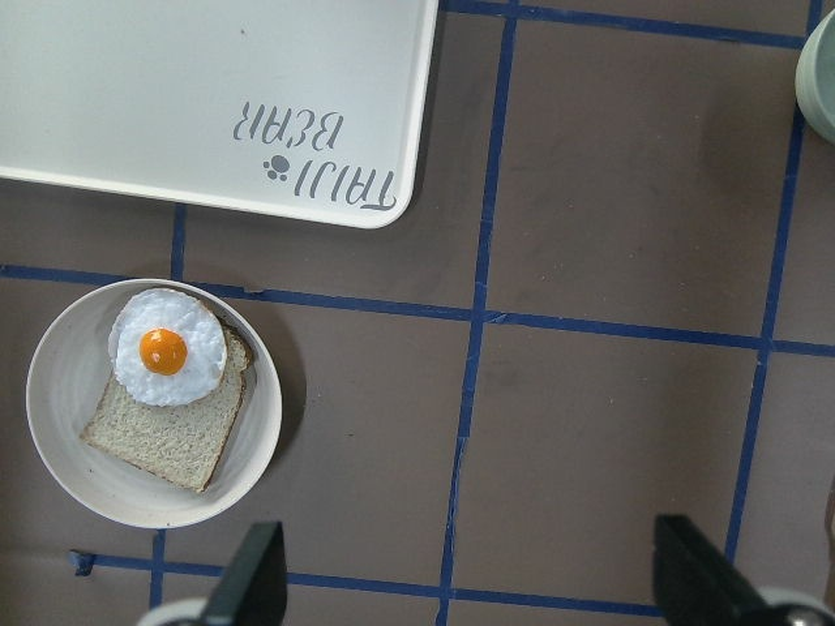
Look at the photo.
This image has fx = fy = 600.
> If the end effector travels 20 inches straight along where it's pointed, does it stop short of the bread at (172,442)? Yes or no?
No
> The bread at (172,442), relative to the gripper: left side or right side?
Left
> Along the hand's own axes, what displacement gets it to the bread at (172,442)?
Left by 8.3 inches / down by 2.9 inches / forward by 12.4 inches
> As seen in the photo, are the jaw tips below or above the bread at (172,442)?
Below
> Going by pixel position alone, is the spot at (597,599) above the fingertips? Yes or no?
No
